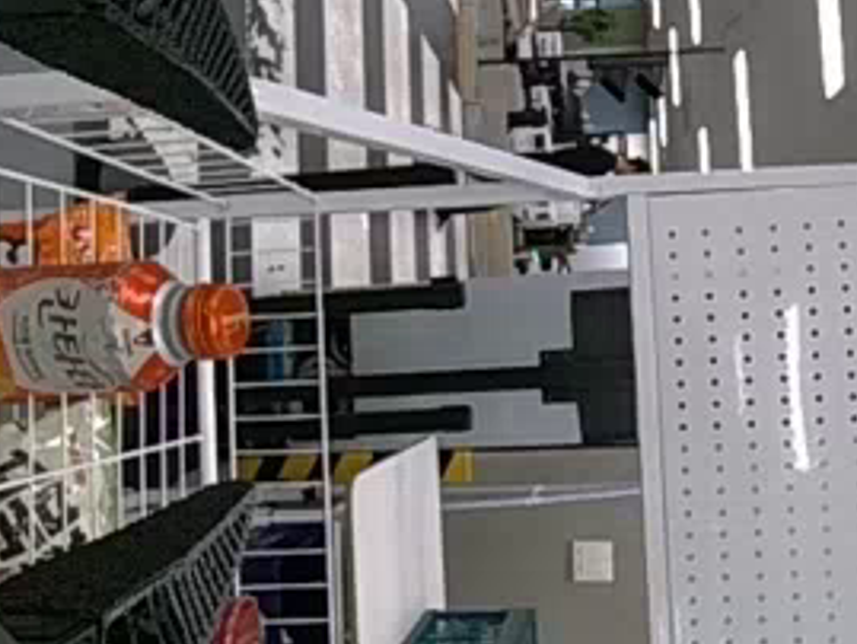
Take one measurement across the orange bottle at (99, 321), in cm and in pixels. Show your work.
Actual size ≈ 6.1 cm
Edge pixels: (97, 267), (103, 394)
Size in pixels = √((103 − 97)² + (394 − 267)²) = 127 px
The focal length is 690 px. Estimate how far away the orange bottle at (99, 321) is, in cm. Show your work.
Depth = focal length × actual size ÷ size in pixels = 690 × 6.1 ÷ 127 = 33.1 cm
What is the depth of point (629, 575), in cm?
210.2
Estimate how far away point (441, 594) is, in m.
1.668
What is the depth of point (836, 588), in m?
0.499
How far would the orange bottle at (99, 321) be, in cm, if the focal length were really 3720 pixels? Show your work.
Depth = focal length × actual size ÷ size in pixels = 3720 × 6.1 ÷ 127 = 178.7 cm
